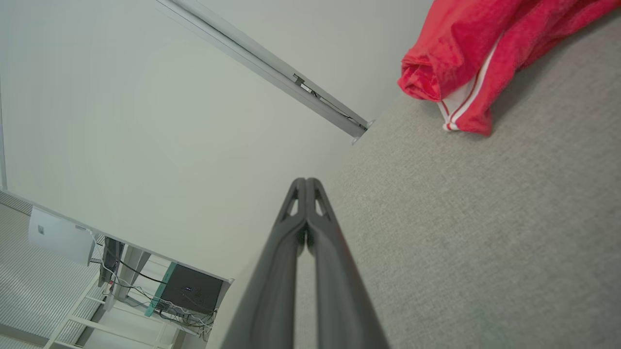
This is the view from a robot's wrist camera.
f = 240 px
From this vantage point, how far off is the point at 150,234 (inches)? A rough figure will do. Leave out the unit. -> 42
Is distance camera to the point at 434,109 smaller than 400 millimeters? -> yes
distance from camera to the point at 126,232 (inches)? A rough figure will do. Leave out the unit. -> 42
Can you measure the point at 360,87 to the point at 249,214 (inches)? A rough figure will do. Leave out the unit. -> 25
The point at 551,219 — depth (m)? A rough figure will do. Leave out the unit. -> 0.14
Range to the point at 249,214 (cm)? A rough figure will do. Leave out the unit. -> 96
